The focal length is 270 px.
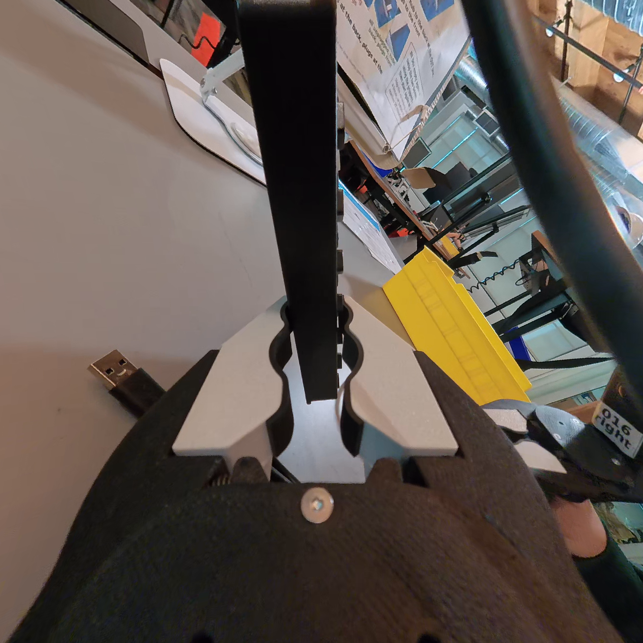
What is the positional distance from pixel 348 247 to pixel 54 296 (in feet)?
1.399

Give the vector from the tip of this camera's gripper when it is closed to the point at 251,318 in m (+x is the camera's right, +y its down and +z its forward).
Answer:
(-0.054, 0.012, 0.056)

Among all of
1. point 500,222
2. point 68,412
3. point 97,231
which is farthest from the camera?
point 500,222

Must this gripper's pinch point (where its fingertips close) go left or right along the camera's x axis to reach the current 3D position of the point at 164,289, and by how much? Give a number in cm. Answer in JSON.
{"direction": "left", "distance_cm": 9.6}

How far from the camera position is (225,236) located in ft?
0.788

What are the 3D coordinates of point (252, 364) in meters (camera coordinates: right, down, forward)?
(-0.022, 0.014, 0.087)

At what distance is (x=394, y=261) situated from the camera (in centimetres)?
72.1

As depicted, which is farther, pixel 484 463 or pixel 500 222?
pixel 500 222

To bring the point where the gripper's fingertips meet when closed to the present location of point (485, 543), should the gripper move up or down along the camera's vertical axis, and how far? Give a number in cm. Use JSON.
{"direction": "down", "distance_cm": 5.2}

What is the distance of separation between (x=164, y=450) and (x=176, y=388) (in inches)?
0.78

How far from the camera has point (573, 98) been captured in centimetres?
376.4

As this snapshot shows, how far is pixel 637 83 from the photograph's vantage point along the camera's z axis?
2860mm

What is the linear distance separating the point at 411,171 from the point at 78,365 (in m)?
2.932

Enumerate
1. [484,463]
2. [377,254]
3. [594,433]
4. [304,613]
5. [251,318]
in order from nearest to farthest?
1. [304,613]
2. [484,463]
3. [251,318]
4. [594,433]
5. [377,254]

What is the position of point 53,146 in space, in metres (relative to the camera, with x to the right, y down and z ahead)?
(-0.162, -0.105, 0.163)

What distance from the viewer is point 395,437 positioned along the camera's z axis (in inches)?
2.59

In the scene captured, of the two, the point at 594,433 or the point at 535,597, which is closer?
the point at 535,597

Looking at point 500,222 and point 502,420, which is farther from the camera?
point 500,222

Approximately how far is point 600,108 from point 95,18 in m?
6.659

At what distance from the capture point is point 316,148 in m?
0.071

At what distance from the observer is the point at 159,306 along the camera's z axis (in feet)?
0.519

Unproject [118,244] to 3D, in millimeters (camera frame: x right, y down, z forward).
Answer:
(-120, -45, 160)

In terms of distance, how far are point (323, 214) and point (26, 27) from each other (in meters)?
0.305

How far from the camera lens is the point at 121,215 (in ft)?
0.564

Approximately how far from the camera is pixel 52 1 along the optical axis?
0.237m

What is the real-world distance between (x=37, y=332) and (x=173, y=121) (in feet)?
0.896

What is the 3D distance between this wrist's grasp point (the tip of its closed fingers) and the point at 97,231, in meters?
0.133
